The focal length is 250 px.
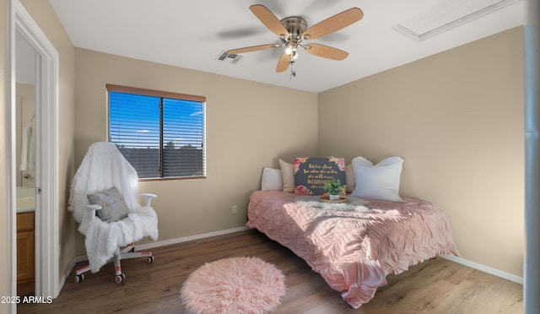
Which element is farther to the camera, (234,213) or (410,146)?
(234,213)

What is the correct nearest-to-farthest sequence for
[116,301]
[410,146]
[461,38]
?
1. [116,301]
2. [461,38]
3. [410,146]

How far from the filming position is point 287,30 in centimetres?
205

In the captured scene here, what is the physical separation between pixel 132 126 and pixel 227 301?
228 cm

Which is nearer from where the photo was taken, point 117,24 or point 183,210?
point 117,24

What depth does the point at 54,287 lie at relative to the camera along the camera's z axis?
2.01 metres

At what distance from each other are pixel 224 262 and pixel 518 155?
2.99 meters

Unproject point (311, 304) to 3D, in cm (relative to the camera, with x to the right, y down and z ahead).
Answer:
(34, 118, 198)

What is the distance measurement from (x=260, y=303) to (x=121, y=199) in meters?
1.75

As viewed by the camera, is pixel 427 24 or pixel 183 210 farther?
pixel 183 210

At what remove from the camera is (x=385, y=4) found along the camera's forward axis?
1.95 meters

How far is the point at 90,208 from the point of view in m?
2.24

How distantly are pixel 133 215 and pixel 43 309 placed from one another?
894 mm

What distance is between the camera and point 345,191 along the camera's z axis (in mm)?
3127

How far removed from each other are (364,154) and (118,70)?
133 inches

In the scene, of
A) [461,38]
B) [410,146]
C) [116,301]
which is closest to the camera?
[116,301]

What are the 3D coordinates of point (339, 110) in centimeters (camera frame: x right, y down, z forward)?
(114, -75, 402)

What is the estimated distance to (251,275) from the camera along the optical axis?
7.70ft

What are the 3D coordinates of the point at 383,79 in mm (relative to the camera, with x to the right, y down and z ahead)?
(1542, -1049, 3344)

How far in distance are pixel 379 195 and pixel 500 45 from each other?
1.86m

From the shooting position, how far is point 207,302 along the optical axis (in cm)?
195

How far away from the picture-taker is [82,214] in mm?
2334

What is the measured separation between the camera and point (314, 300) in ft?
6.62
